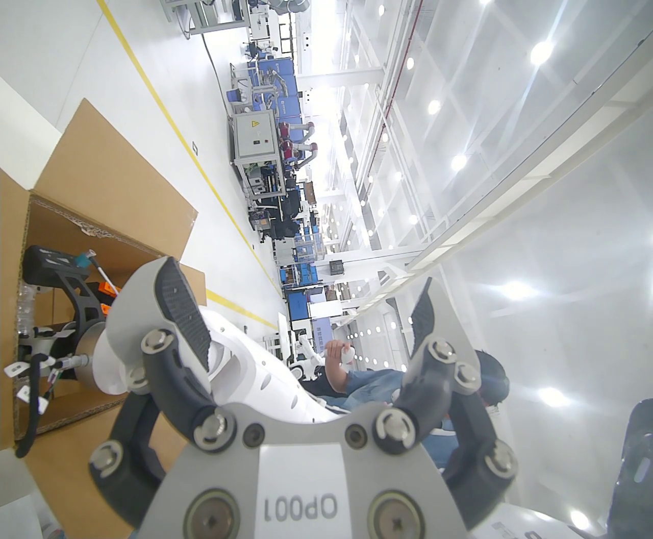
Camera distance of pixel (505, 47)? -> 7.7ft.
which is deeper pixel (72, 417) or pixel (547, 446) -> Pixel (547, 446).
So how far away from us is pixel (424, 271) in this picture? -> 16.5ft.
